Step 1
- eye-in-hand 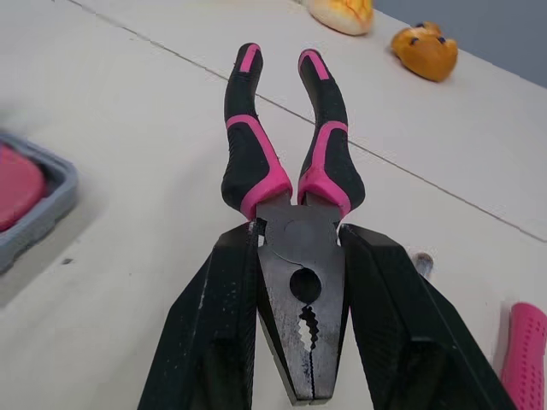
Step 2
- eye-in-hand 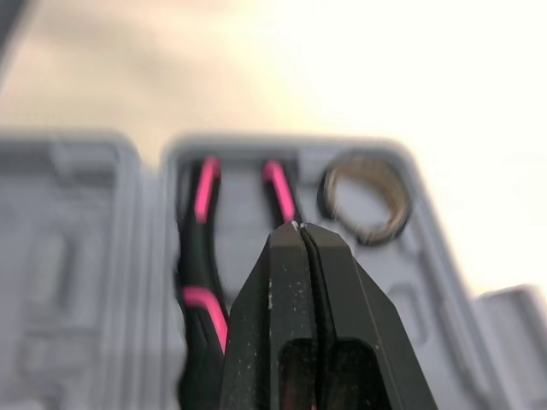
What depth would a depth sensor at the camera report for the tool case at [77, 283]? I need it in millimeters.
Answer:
121 millimetres
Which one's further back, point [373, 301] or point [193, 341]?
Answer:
point [193, 341]
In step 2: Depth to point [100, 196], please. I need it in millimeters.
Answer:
140 millimetres
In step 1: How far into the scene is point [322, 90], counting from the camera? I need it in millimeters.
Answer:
134 millimetres
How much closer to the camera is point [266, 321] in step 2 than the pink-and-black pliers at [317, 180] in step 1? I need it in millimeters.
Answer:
46 millimetres
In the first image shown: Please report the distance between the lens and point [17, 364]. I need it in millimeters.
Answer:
140 millimetres
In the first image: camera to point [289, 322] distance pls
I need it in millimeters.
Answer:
80 millimetres
